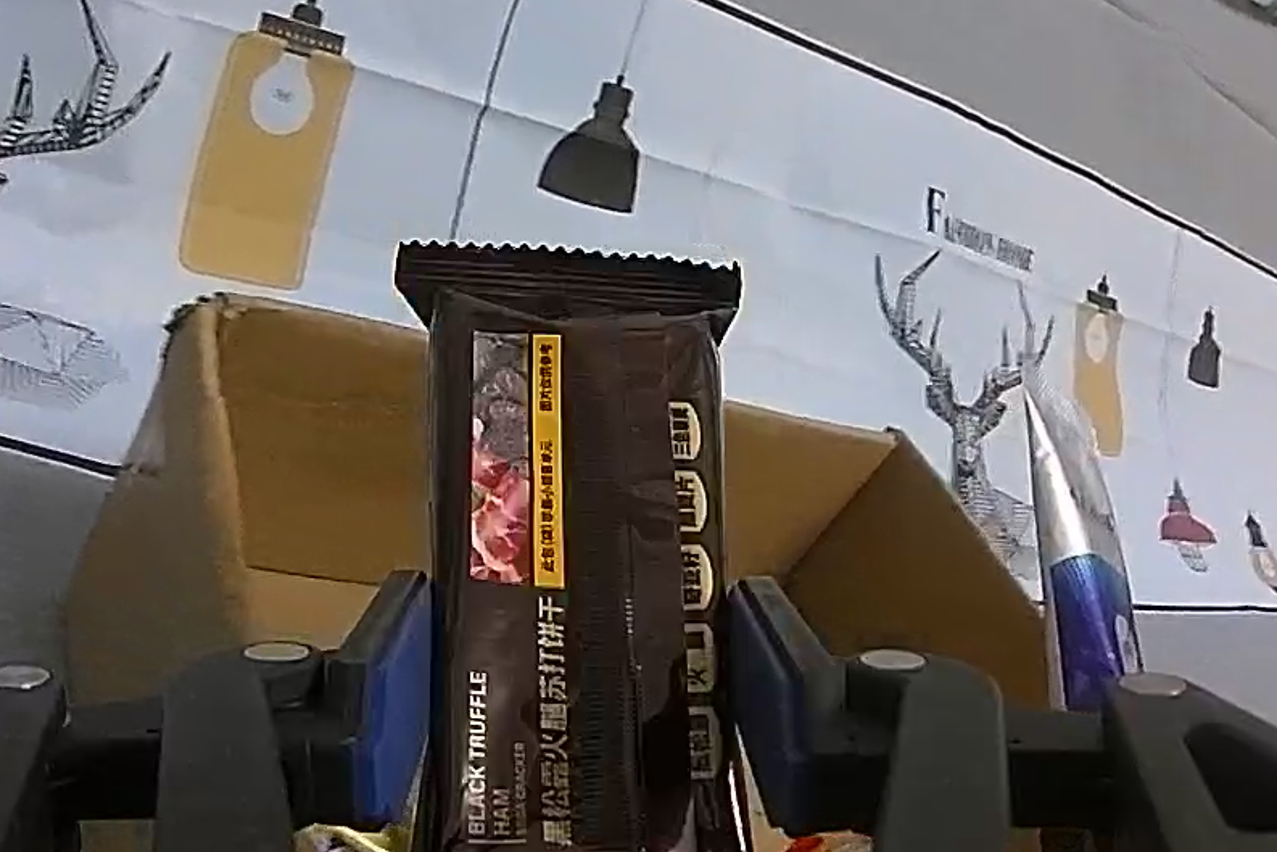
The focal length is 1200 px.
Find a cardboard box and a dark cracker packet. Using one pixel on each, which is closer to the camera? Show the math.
Cardboard box: at (269, 493), depth ≈ 35.5 cm
Dark cracker packet: at (583, 799), depth ≈ 12.5 cm
Compare the depths: 12.5 < 35.5
Closer: dark cracker packet
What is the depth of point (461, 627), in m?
0.137
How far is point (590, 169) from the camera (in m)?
0.613
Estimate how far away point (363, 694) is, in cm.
10.5
